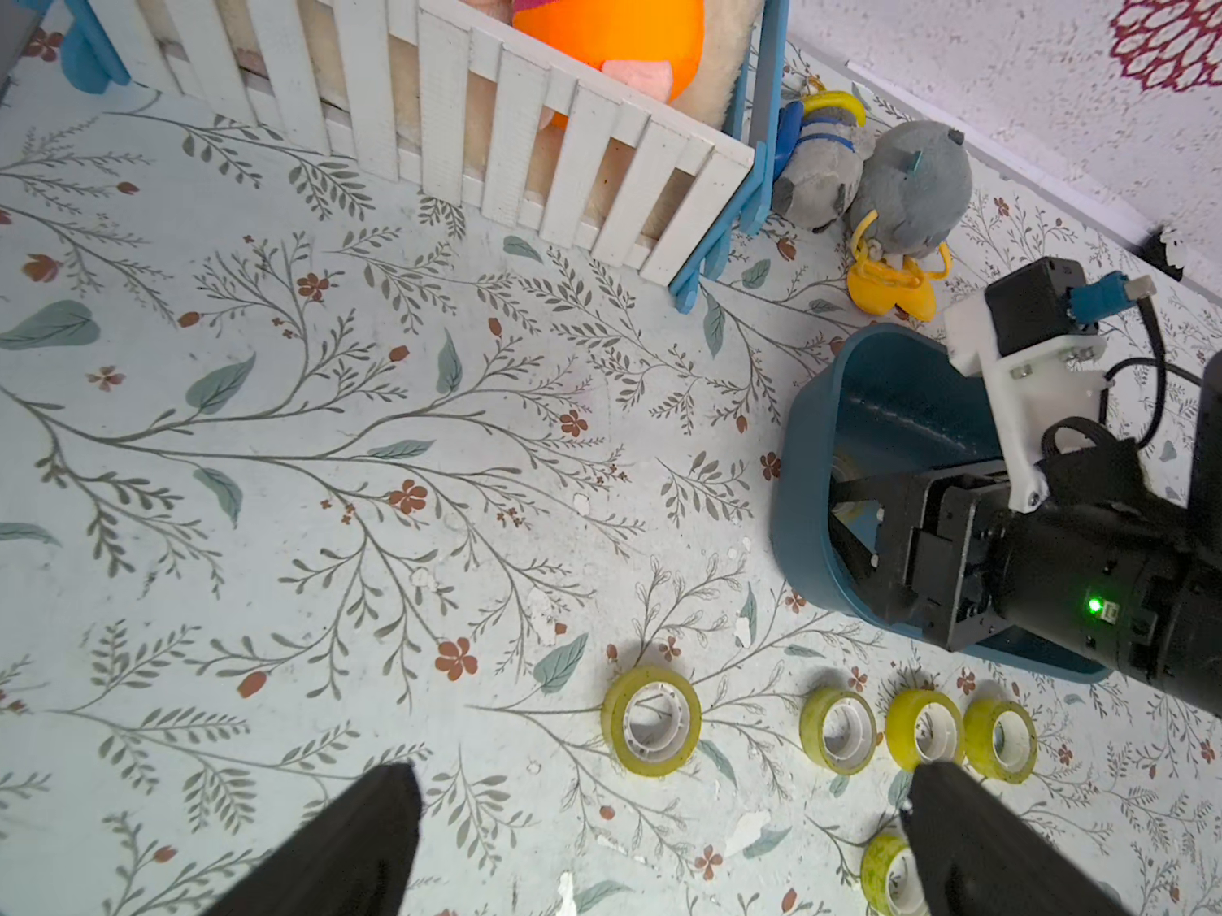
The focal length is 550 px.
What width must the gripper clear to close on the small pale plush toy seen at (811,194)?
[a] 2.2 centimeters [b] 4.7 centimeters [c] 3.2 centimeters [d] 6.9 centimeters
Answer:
b
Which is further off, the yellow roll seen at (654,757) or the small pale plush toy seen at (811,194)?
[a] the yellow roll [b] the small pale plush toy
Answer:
b
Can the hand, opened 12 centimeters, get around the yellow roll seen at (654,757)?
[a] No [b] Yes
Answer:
b
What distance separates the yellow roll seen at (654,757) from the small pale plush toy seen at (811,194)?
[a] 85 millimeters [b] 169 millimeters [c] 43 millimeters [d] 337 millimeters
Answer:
d
